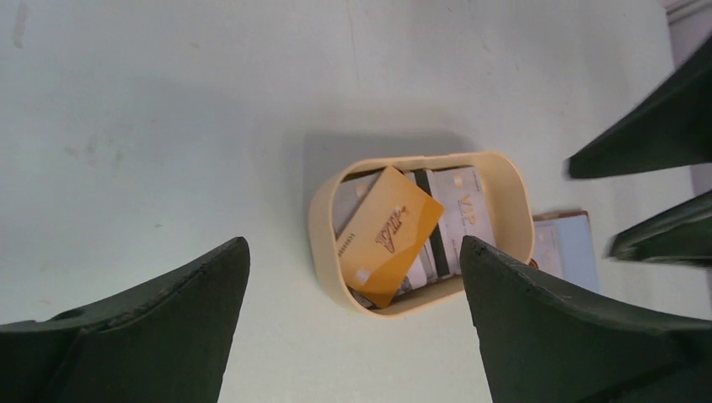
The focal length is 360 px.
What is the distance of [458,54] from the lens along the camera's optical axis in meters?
0.358

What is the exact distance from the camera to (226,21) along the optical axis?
0.797ft

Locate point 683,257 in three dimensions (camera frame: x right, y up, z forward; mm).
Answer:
(137, -23, 150)

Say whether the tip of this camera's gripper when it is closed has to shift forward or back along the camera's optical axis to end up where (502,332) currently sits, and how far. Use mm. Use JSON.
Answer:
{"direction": "back", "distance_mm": 43}

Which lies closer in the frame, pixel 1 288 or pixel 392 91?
pixel 1 288

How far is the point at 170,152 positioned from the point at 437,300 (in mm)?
193

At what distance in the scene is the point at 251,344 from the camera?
8.66 inches

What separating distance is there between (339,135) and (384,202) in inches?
2.55

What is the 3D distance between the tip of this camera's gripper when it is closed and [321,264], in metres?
0.086

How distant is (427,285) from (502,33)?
1.000 ft

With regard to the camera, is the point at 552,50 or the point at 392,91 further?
the point at 552,50

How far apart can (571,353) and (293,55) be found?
254 millimetres

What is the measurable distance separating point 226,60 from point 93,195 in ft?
0.379

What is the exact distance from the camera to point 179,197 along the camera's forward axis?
0.212 m

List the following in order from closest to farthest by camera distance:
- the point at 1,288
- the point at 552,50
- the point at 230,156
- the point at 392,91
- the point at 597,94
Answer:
the point at 1,288, the point at 230,156, the point at 392,91, the point at 552,50, the point at 597,94

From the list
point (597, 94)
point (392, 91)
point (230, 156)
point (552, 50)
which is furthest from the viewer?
point (597, 94)

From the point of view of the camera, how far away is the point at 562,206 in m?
0.409

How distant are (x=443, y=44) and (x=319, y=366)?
0.306m

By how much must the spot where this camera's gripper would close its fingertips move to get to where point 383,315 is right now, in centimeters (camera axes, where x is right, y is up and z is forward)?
(1.7, -5.0, 6.8)

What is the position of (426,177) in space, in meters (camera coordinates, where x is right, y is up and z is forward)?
(0.055, 0.020, 0.291)

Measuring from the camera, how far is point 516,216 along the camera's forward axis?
31.3 cm

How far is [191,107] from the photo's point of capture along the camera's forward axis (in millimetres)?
223

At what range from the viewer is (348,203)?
0.245m

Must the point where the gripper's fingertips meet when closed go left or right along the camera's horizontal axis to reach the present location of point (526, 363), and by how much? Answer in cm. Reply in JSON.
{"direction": "right", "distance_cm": 4.5}

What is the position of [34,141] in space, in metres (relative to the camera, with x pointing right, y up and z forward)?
(-0.165, 0.031, 0.183)

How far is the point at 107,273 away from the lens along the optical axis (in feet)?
0.621

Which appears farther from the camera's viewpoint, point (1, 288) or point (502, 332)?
point (1, 288)
